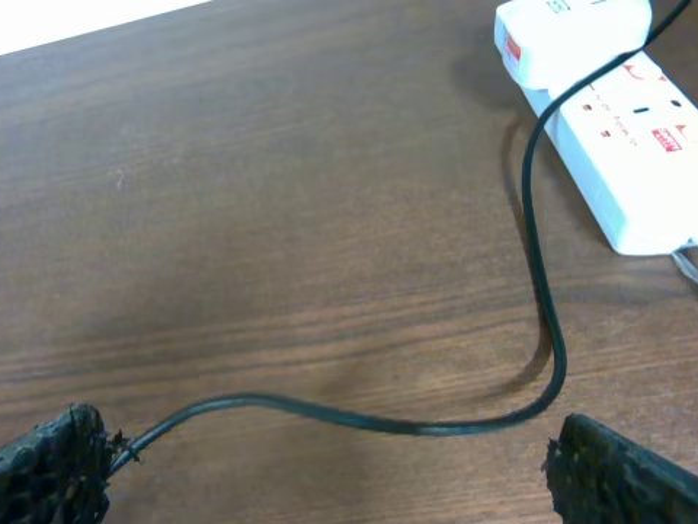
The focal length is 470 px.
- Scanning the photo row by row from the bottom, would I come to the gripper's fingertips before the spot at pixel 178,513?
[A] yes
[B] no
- [B]
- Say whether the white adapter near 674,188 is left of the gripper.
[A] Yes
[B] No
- [B]
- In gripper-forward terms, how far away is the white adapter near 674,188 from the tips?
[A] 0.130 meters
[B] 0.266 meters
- [A]
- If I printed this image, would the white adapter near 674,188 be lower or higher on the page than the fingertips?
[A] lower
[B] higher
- [B]
